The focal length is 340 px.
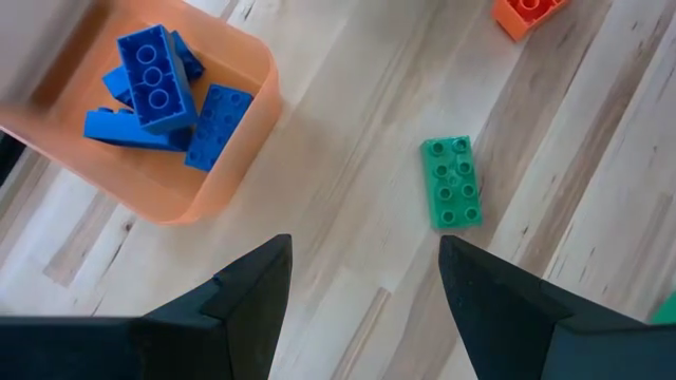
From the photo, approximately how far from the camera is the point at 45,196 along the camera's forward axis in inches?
10.72

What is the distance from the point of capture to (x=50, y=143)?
23.5 centimetres

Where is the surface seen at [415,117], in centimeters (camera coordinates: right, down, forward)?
(5.8, -5.8, 26.3)

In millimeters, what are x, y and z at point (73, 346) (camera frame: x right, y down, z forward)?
(-27, 16, 34)

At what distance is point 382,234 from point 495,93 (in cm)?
13.9

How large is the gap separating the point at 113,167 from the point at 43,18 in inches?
4.59

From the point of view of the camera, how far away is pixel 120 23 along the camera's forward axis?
28.1 cm

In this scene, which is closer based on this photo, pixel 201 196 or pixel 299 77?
pixel 201 196

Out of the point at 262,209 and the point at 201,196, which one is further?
the point at 262,209

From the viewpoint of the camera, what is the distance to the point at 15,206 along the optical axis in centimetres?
27.3

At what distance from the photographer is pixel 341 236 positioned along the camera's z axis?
258 millimetres

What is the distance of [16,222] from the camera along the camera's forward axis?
272 millimetres

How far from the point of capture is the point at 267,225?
26.2 centimetres

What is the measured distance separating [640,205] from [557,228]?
6.3 centimetres

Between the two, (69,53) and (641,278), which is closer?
(641,278)

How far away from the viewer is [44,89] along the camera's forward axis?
26.9 cm

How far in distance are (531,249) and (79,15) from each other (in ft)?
1.283
